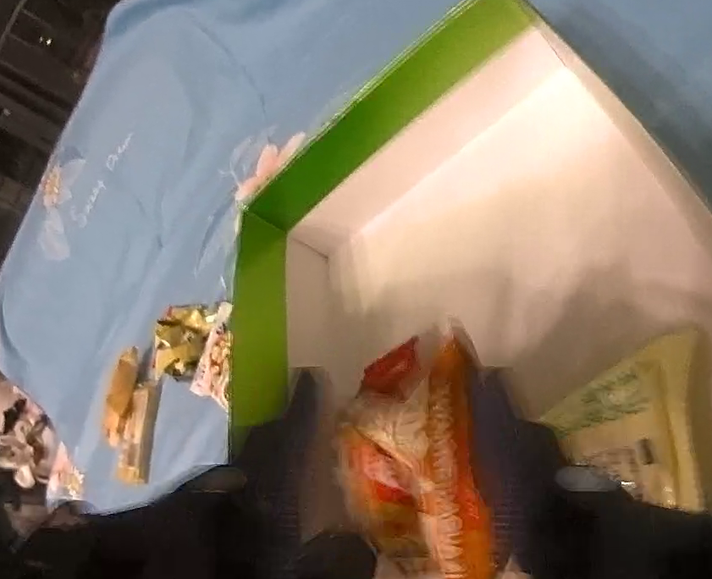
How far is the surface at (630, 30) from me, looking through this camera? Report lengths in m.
0.232 metres
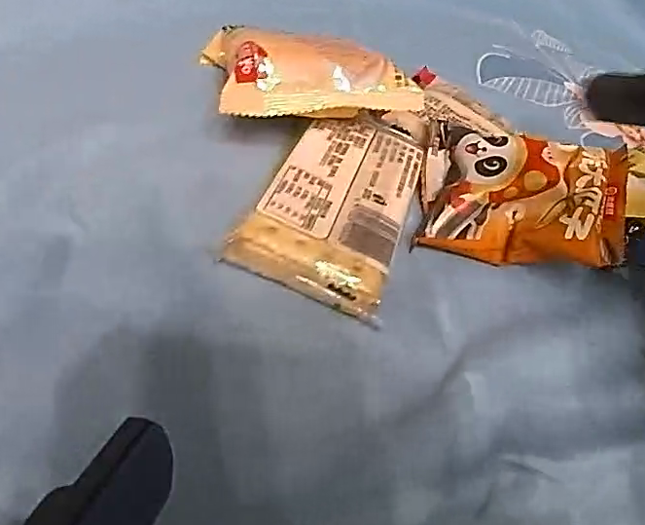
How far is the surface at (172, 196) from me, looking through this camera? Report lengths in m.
0.219 metres
